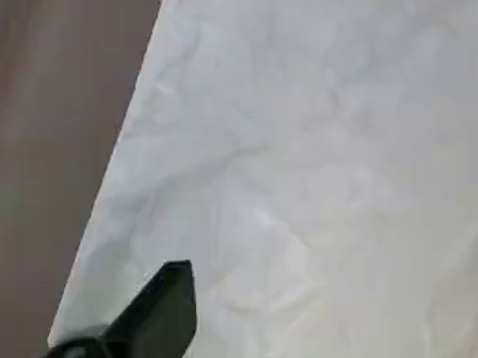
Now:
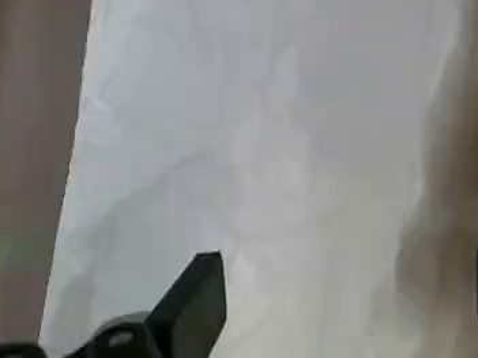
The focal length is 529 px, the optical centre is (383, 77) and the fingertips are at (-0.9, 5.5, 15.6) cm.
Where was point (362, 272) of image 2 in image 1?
[415, 271]
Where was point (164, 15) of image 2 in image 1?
[241, 17]
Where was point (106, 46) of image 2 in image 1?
[175, 34]
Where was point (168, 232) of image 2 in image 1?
[217, 210]
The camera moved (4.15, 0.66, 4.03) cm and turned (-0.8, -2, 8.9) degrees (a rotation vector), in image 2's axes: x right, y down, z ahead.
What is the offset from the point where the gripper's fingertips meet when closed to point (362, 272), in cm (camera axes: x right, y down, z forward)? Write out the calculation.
Same point in image 1: (415, 271)
Lens distortion: small
Corrected for the turn = (415, 271) rotated by (0.8, 2, -8.9) degrees = (462, 255)
Shift in x = 462 − 362 = 100 px
Pixels from centre = 462 − 383 = 79 px
Depth = (focal length × move right − pixels from centre × move ahead) / shift = (529 × 4.15 − 79 × 4.03) / 100 = (2195.35 − 318.37) / 100 = 1876.98 / 100 = 18.8 cm
Right of the camera = (x − centre x) × depth / focal length = (362 − 383) × 18.8 / 529 = -0.7 cm
Down from the camera = (y − centre y) × depth / focal length = (272 − 77) × 18.8 / 529 = 6.9 cm
From the fingertips = (right, down, depth) − fingertips = (-0.7, 6.9, 18.8) − (-0.9, 5.5, 15.6) = (0.2, 1.4, 3.2) cm
Between the fingers? no
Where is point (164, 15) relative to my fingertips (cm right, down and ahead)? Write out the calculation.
Same point in image 1: (241, 17)
Lens distortion: small
Corrected for the turn = (241, 17) rotated by (0.8, 2, -8.9) degrees = (252, 31)
Shift in x = 252 − 164 = 88 px
Pixels from centre = 252 − 383 = -131 px
Depth = (focal length × move right − pixels from centre × move ahead) / shift = (529 × 4.15 − (-131) × 4.03) / 88 = (2195.35 − (-527.93)) / 88 = 2723.28 / 88 = 30.9 cm
Right of the camera = (x − centre x) × depth / focal length = (164 − 383) × 30.9 / 529 = -12.8 cm
Down from the camera = (y − centre y) × depth / focal length = (15 − 77) × 30.9 / 529 = -3.6 cm
From the fingertips = (right, down, depth) − fingertips = (-12.8, -3.6, 30.9) − (-0.9, 5.5, 15.6) = (-11.9, -9.1, 15.3) cm
Between the fingers? no
